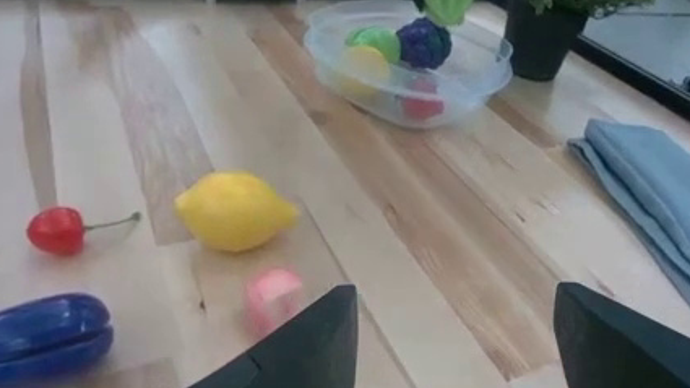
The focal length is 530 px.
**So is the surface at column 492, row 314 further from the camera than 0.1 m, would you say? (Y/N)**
Y

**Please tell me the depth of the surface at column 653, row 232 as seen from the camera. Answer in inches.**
13.8 in

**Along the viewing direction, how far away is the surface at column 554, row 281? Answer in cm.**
30.6 cm

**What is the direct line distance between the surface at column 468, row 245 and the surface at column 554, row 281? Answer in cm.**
5.6 cm

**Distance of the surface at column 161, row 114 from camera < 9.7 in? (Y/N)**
N

